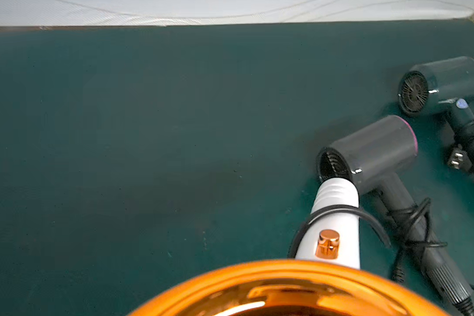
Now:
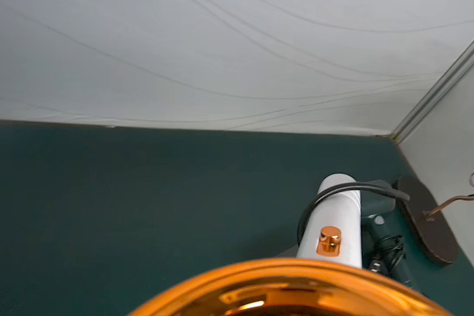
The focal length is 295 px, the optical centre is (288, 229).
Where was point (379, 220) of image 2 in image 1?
[461, 104]
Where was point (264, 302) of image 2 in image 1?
moved
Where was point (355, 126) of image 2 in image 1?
[427, 6]
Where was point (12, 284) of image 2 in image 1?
[99, 175]
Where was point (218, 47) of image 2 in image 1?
out of view
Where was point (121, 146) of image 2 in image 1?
[176, 46]
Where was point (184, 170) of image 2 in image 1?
[239, 67]
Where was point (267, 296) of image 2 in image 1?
moved
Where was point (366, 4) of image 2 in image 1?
out of view
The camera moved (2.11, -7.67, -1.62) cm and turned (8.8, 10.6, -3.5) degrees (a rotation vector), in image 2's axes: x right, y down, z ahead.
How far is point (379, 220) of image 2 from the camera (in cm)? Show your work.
Same point in image 1: (461, 104)
Lens distortion: small, but non-square pixels can throw off triangulation
Estimated depth ~ 53.6 cm
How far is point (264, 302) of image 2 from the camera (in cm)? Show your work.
Same point in image 1: it moved, so can't triangulate
Estimated depth ~ 8.3 cm
